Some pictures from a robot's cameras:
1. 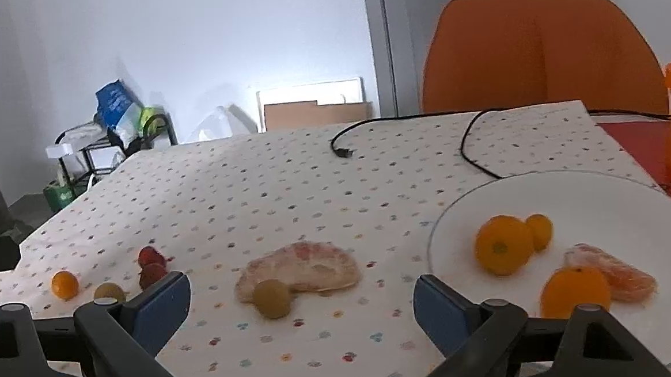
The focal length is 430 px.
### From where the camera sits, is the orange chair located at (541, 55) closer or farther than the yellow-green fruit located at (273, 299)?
Farther.

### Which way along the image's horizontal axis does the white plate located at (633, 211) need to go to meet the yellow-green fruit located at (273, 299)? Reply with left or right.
Left.

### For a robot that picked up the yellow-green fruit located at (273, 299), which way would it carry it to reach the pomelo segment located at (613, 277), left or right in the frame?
Right.

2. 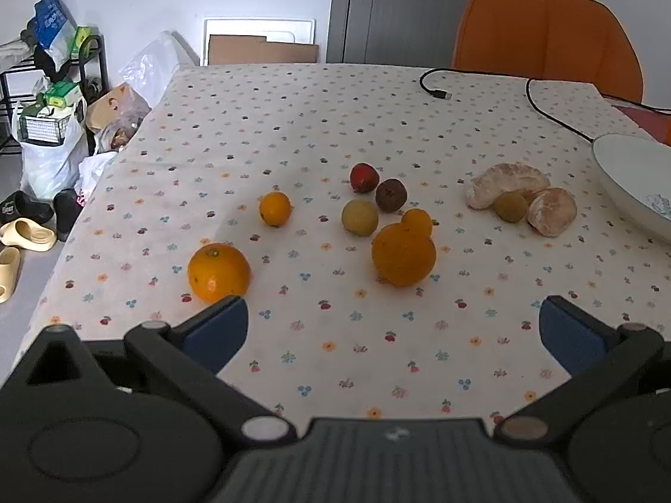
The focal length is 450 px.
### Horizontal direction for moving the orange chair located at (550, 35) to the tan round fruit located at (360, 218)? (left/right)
Left.

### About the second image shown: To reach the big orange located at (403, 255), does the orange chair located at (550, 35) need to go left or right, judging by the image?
Left.

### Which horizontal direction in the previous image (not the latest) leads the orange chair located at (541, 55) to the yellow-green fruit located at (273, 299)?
Left.

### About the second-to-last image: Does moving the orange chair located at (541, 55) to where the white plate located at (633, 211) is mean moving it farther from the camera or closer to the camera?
Closer.

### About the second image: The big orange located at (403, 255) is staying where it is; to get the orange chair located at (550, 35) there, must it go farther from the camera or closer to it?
Closer.

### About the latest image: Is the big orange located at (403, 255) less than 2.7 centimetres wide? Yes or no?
No.

